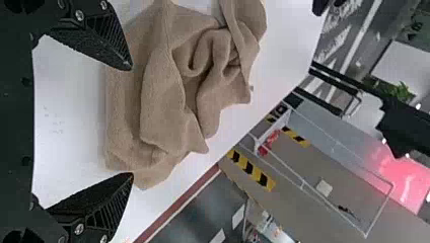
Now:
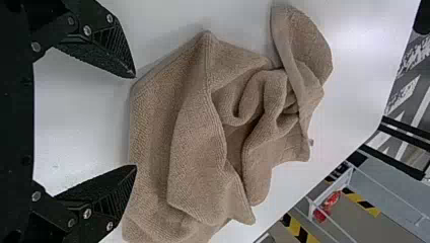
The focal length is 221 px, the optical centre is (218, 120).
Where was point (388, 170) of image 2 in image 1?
[318, 110]
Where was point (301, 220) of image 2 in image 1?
[248, 155]
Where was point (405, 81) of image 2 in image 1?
[337, 30]
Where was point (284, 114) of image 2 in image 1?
[229, 66]
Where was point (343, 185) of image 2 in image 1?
[282, 125]
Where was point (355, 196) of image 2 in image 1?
[291, 133]
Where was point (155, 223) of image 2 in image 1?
[131, 155]
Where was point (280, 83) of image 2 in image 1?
[225, 41]
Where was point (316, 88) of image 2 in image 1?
[254, 44]
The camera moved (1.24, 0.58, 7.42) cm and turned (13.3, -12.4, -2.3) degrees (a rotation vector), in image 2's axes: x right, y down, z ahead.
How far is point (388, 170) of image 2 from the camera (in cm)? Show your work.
Same point in image 1: (318, 110)
Lens distortion: small
Corrected for the turn = (318, 110) rotated by (-13.3, 12.4, 2.3) degrees = (385, 170)
Shift in x = 385 - 388 = -3 px, too small to triangulate
Estimated depth ≈ 217.9 cm
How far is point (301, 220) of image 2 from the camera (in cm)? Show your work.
Same point in image 1: (248, 155)
Lens distortion: small
Corrected for the turn = (248, 155) rotated by (-13.3, 12.4, 2.3) degrees = (301, 217)
Shift in y = 217 - 220 = -3 px, too small to triangulate
Estimated depth ≈ 201.3 cm
